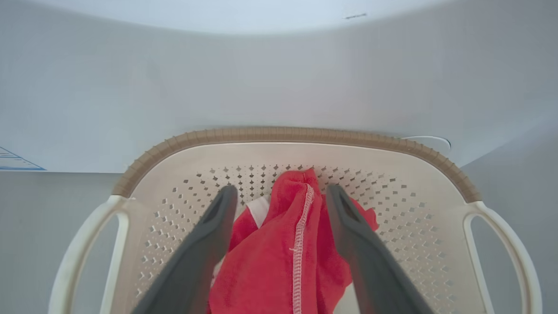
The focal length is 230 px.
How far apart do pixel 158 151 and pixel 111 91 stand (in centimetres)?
6.2

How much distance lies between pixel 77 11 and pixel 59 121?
4.53 inches

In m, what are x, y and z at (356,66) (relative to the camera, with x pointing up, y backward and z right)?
(0.057, -0.143, 0.049)

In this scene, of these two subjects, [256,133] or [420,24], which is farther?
[256,133]

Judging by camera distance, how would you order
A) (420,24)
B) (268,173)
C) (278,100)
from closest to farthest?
(420,24)
(278,100)
(268,173)

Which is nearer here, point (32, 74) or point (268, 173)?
point (32, 74)

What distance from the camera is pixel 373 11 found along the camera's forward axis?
111 mm

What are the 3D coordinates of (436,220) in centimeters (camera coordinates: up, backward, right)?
(-5.5, -19.7, 13.7)

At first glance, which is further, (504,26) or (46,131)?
(46,131)

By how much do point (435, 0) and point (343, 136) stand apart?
123 millimetres

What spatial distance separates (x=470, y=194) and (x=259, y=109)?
17.6 cm

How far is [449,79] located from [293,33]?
0.386 feet

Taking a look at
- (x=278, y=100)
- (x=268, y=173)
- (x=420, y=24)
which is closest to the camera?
(x=420, y=24)

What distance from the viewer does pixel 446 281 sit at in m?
0.185

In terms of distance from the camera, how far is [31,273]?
0.856ft

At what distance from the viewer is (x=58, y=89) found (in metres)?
0.147

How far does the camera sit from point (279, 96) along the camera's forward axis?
0.167 metres

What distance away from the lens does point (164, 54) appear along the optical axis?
13.0 centimetres

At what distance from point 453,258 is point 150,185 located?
264 millimetres

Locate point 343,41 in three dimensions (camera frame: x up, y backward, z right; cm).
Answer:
(6.4, -12.6, 3.6)

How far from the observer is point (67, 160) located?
0.809 feet

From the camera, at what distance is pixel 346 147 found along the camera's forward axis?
0.217 metres

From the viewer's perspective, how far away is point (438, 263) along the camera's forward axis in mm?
193
